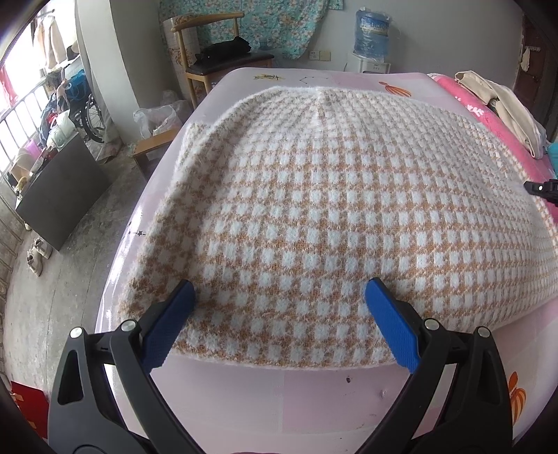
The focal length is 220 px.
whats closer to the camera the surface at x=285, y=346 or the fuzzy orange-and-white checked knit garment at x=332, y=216 the surface at x=285, y=346
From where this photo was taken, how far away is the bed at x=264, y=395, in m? 0.100 meters
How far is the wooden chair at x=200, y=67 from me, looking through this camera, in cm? 82.8 centimeters
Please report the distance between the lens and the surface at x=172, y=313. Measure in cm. 8.1 centimeters
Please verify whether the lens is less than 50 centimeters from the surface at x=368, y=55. no
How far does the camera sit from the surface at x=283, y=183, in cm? 14.6 centimeters
